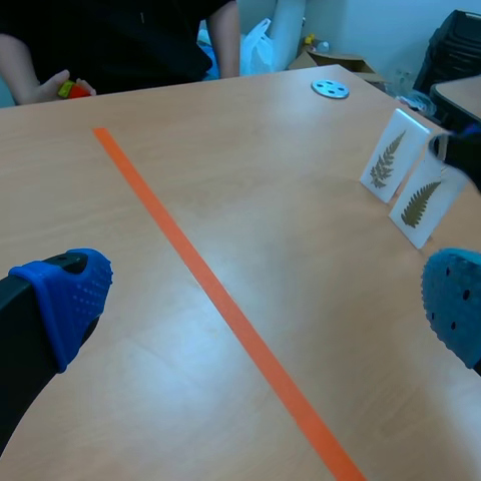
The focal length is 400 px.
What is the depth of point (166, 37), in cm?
79.4
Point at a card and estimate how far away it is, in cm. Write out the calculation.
Position in the image: (405, 135)
Edge pixels: (373, 193), (414, 120)
Span in the image = √((414 - 373)² + (193 - 120)²) = 84 px
Real span ≈ 10.6 cm
Depth = focal length × real span / span in the image = 400 × 10.6 / 84 = 50.5 cm
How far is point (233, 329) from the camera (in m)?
0.367
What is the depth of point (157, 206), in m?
0.460
